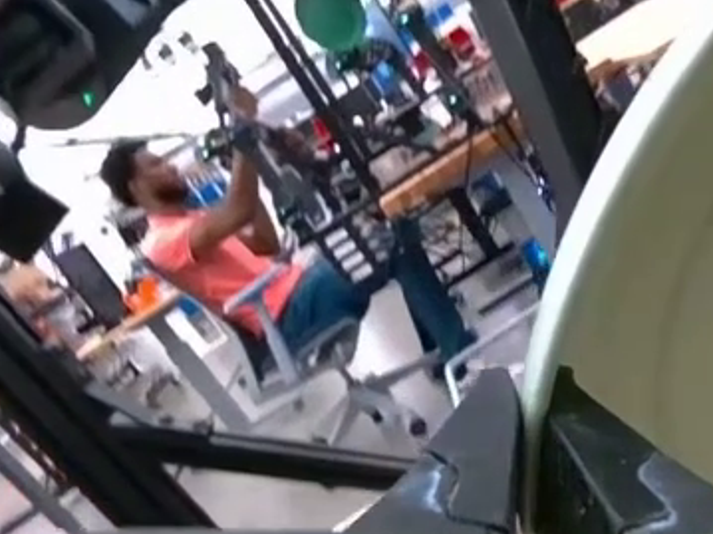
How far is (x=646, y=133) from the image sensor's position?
0.086m

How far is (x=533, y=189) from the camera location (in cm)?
196.8

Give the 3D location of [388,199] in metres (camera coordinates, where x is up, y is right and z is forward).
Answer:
(0.197, 0.101, 1.915)

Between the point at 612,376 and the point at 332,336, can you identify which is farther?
the point at 332,336

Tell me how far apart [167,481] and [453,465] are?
40.0 cm

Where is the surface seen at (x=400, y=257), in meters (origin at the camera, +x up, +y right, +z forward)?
(0.030, 0.144, 2.035)

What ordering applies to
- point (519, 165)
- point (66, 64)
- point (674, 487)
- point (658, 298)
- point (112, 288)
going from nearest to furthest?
point (674, 487) < point (658, 298) < point (66, 64) < point (519, 165) < point (112, 288)

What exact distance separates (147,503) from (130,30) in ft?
0.920

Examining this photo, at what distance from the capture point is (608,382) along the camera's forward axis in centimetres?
10.6

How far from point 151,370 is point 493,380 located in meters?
4.217

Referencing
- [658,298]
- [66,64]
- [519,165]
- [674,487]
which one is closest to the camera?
[674,487]

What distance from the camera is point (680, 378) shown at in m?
0.113

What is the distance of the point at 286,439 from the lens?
0.429 m

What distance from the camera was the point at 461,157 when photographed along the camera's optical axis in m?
1.865

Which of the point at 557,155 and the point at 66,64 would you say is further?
the point at 557,155

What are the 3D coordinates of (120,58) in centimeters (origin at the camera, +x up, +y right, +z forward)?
(8.9, -9.9, 29.9)

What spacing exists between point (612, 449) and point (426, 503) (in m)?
0.025

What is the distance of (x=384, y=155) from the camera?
2055 millimetres

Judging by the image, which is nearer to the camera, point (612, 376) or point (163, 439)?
point (612, 376)

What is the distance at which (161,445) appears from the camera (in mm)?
418

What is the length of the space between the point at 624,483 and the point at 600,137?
36.8 cm

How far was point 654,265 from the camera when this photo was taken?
106 mm

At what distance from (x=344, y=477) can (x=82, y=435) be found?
6.29 inches
